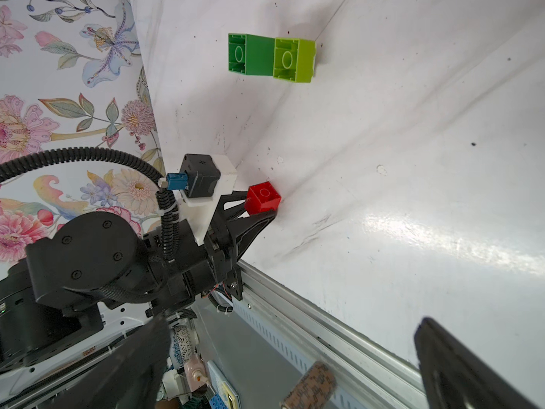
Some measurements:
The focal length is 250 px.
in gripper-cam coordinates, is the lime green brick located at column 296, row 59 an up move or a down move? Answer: Up
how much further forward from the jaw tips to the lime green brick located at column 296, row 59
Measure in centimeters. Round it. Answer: Roughly 18 cm
